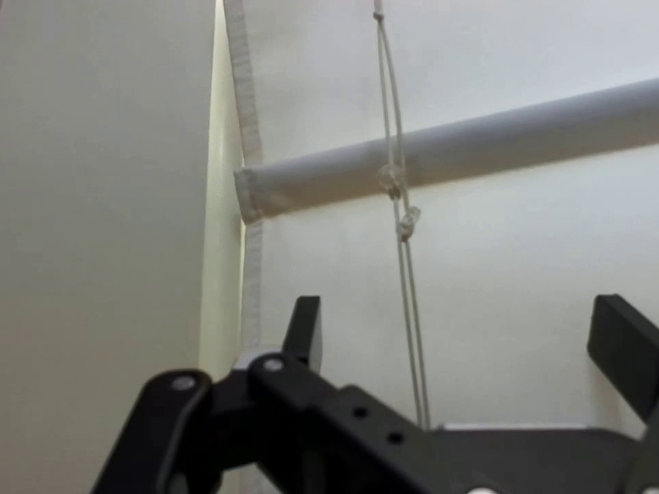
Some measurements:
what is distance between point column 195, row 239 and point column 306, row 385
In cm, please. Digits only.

12.9

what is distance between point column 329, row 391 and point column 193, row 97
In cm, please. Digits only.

19.0

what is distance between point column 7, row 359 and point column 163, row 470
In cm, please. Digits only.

18.0

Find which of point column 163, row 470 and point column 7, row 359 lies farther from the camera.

point column 7, row 359

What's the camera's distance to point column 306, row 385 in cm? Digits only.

10.7

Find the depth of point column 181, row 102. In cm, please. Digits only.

24.9

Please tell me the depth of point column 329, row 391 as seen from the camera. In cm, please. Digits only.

10.0

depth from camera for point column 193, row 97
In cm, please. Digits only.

24.7

